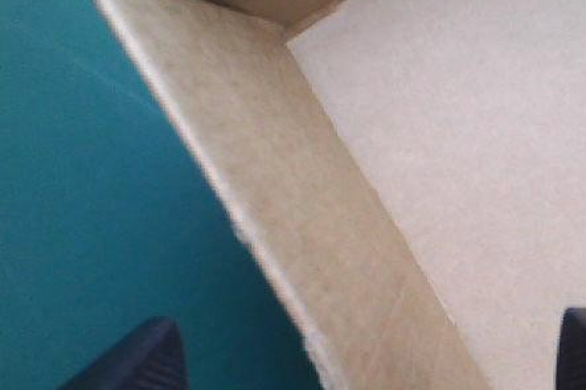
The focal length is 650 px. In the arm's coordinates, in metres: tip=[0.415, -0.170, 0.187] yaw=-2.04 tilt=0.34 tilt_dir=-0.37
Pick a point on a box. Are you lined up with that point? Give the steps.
Box: at (468, 120)
Going straight down, the gripper lands at: (380, 271)
Gap right in the image ≈ 0.031 m
Gap up in the image ≈ 0.051 m
Image right, in the arm's axes = (cos(yaw), sin(yaw)) = (cos(-2.04), sin(-2.04)) = (-0.452, -0.892)
Image up, in the arm's axes = (-sin(yaw), cos(yaw)) = (0.892, -0.452)
Move = gap right · image right + gap up · image up = 0.031 · (-0.452, -0.892) + 0.051 · (0.892, -0.452) = (0.031, -0.051) m
Goal = tip + move = (0.415, -0.170) + (0.031, -0.051) = (0.446, -0.221) m
Length of the move = √(0.031² + (-0.051)²) = 0.060 m
Lined up (within 0.02 m)? 0.060 ≥ 0.02, so no
